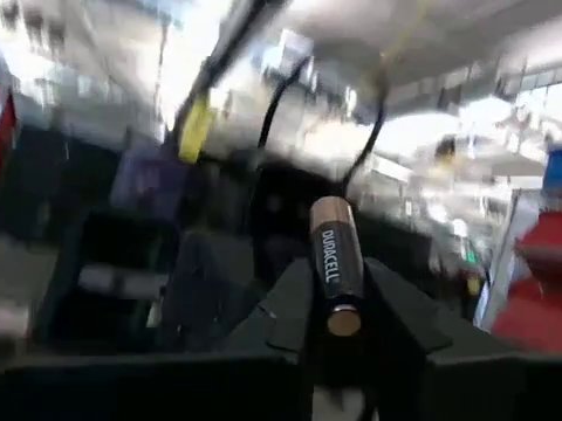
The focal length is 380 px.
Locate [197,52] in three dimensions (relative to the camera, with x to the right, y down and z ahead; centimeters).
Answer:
(-78.6, -150.0, 361.4)

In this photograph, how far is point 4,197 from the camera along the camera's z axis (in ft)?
11.137

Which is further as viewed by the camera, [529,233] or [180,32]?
[180,32]

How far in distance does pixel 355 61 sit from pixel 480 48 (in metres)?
1.144

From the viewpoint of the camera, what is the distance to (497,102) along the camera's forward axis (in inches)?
121.46

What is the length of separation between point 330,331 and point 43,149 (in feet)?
13.425

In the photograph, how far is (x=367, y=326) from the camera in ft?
0.289

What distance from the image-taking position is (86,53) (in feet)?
11.764

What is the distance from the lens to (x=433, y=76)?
3337 mm

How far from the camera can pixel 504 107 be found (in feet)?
10.019

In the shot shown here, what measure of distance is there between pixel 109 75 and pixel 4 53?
851mm

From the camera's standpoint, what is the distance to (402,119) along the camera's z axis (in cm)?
409.4

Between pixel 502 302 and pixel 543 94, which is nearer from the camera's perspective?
pixel 502 302

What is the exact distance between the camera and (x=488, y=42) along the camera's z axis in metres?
2.661

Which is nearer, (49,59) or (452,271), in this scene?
(452,271)

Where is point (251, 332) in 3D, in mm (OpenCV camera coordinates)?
(-5, 20, 63)

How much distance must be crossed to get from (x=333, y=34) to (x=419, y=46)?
2.421 ft

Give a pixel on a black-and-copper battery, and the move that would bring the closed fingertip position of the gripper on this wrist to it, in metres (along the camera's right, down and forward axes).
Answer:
(334, 263), offset (-0.003, -0.005, -0.014)
